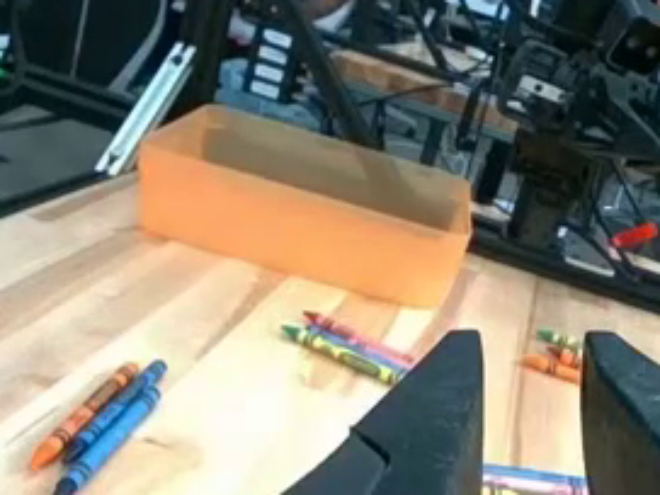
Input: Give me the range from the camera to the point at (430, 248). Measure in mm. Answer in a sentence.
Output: From where the picture was taken, the point at (430, 248) is about 585mm away.
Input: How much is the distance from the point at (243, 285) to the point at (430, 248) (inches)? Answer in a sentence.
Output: Between the point at (243, 285) and the point at (430, 248), the distance is 5.3in.
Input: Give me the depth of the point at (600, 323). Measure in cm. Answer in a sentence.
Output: In camera coordinates, the point at (600, 323) has a depth of 66.0cm.
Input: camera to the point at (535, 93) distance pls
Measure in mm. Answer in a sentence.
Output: The depth of the point at (535, 93) is 532mm.
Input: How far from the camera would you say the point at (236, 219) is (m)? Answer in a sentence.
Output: The point at (236, 219) has a depth from the camera of 0.604m.
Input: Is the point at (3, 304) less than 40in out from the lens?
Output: yes
